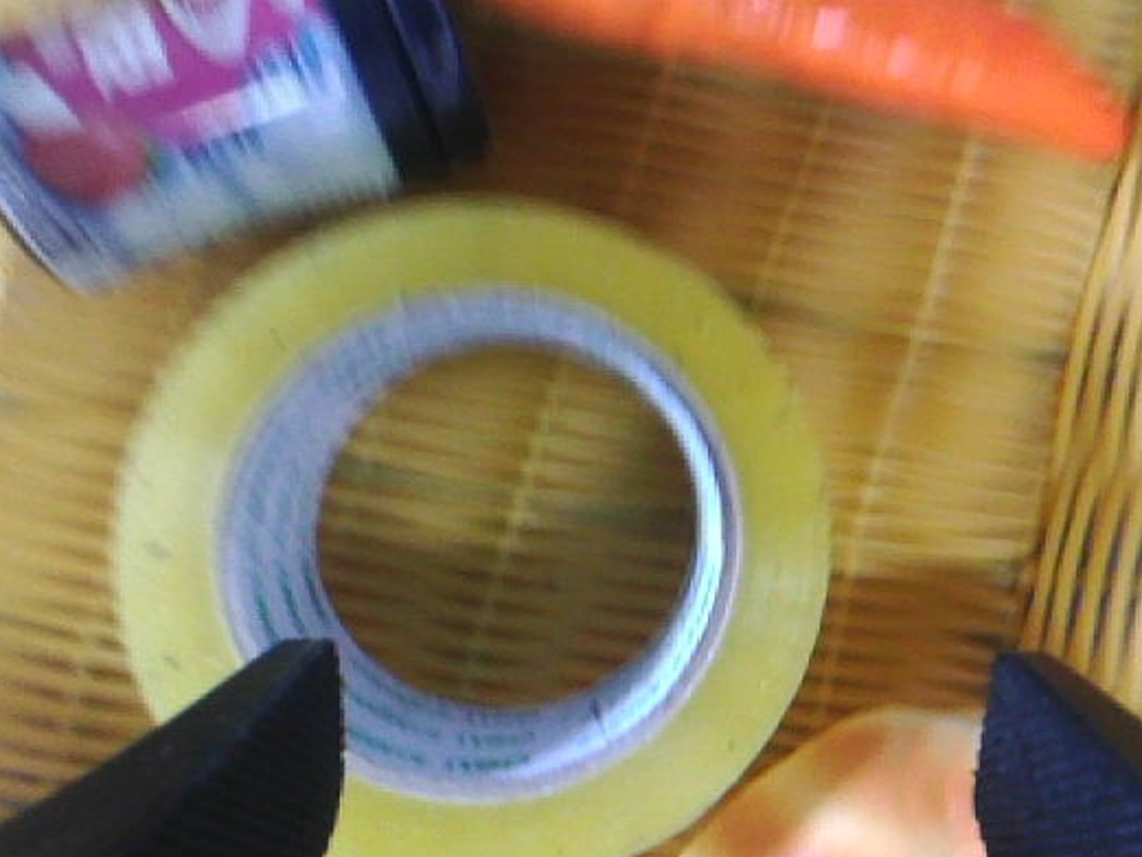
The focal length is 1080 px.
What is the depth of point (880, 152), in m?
0.234
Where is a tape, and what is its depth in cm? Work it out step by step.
Pixel: (470, 798)
Edges: (218, 309), (742, 772)
Size in the image = sqrt((742 - 218)^2 + (772 - 309)^2) = 699 px
Actual size: about 11.2 cm
Distance = focal length * actual size / size in the image = 1080 * 11.2 / 699 = 17.3 cm
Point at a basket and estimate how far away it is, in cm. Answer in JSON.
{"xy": [1083, 378], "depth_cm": 23.2}
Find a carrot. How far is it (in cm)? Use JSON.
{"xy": [884, 36], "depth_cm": 20.0}
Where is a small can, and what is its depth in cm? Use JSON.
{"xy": [222, 97], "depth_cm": 17.1}
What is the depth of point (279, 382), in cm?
17.2
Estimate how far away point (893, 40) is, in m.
0.201
